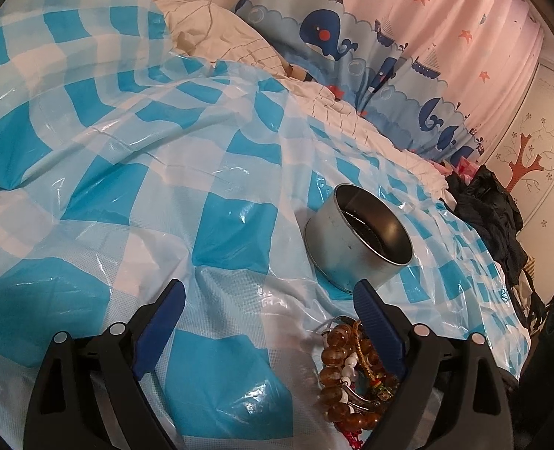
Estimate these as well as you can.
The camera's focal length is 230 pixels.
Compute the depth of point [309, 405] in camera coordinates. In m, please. Maybe 0.087 m.
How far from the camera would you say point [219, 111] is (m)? 0.204 m from the camera.
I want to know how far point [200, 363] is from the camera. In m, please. Depth: 0.082 m.
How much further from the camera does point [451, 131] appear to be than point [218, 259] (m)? About 0.866 m further away.
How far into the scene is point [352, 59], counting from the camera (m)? Estimated at 0.808 m.
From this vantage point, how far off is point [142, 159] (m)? It's 0.147 m away.
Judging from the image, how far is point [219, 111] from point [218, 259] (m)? Looks like 0.150 m.
